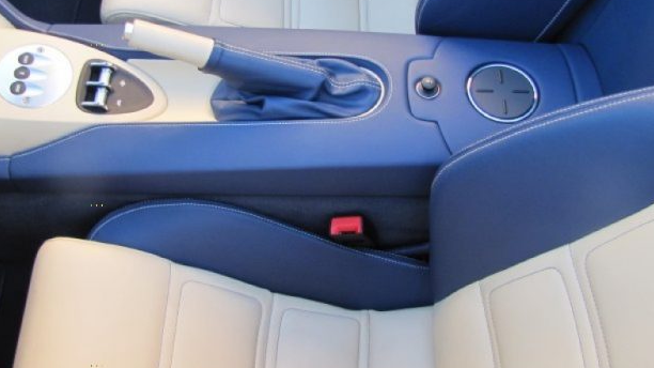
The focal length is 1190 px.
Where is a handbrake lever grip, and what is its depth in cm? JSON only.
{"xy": [169, 42], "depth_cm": 138.2}
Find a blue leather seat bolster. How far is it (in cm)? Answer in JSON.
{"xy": [268, 256], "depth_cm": 150.0}
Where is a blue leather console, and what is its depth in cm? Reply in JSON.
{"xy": [295, 146], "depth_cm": 144.4}
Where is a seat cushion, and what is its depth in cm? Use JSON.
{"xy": [208, 361], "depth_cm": 143.2}
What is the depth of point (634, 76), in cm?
145.4
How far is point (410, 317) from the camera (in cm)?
153.7
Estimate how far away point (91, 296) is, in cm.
141.1
